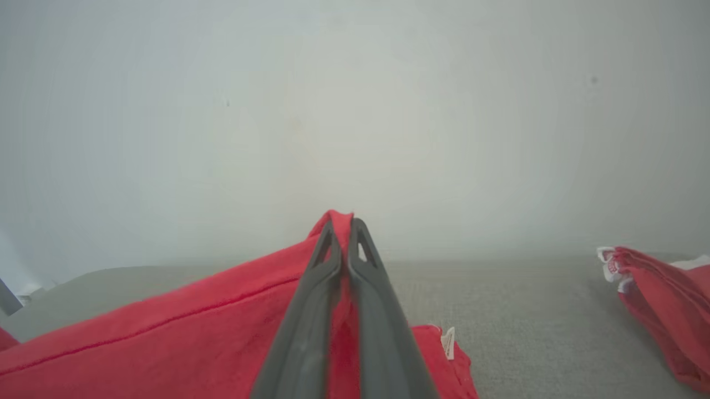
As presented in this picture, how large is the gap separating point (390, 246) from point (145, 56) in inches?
22.60

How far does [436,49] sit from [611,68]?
0.801ft

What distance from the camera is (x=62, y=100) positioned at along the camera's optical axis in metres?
0.548

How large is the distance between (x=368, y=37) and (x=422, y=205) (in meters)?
0.281

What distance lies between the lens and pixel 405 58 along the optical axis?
404 millimetres

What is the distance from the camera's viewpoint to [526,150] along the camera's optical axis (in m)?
0.424

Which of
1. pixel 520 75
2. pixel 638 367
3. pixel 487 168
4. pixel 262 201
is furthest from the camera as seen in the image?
pixel 262 201

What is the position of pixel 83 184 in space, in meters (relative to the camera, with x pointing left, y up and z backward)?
(0.659, 0.083, -0.631)

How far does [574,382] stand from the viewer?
0.643 ft

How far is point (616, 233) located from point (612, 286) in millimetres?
238

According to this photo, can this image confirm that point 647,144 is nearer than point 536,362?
No

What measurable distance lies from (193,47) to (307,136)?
24.4 centimetres

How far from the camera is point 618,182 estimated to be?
1.363ft

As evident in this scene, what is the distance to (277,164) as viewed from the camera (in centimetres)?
51.2

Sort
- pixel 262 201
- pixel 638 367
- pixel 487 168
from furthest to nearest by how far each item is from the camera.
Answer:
pixel 262 201 > pixel 487 168 > pixel 638 367

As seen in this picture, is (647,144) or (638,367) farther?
(647,144)

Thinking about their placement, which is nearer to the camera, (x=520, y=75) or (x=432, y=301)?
(x=432, y=301)

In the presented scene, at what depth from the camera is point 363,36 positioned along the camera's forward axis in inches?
15.85

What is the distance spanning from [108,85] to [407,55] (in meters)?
0.575

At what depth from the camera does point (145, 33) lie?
0.460 meters

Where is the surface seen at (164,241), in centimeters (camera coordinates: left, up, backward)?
(46.3, -5.3, -64.9)

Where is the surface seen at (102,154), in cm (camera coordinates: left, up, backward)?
(56.0, 14.4, -58.2)

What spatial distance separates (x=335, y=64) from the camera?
42.4 centimetres
